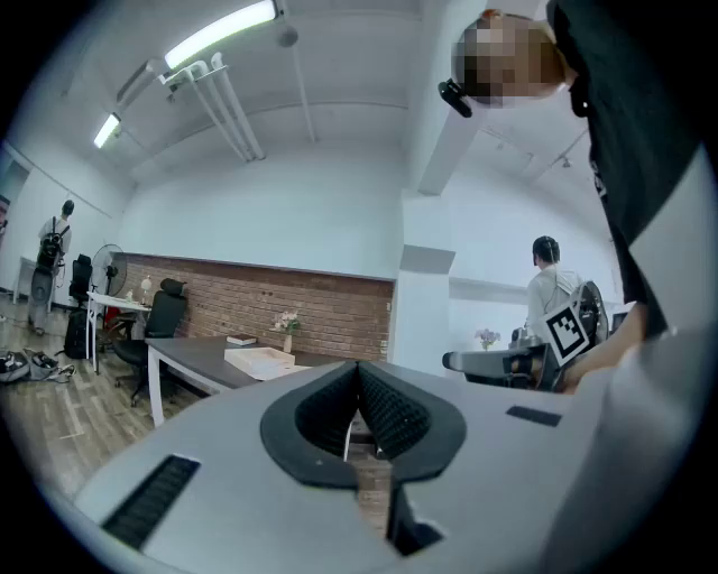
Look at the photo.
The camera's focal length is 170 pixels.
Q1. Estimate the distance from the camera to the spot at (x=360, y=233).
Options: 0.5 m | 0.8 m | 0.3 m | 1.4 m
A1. 1.4 m

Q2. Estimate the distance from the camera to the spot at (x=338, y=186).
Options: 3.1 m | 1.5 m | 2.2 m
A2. 1.5 m

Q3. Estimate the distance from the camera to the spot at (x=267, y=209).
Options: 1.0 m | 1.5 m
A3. 1.5 m

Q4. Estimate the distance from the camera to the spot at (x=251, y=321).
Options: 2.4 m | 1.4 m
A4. 1.4 m

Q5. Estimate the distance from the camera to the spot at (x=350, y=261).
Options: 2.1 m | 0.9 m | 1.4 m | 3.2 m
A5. 1.4 m

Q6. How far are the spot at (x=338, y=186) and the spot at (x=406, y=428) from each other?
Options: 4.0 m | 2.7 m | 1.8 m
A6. 1.8 m

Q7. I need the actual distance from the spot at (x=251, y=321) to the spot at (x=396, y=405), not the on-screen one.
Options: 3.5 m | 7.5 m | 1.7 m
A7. 1.7 m

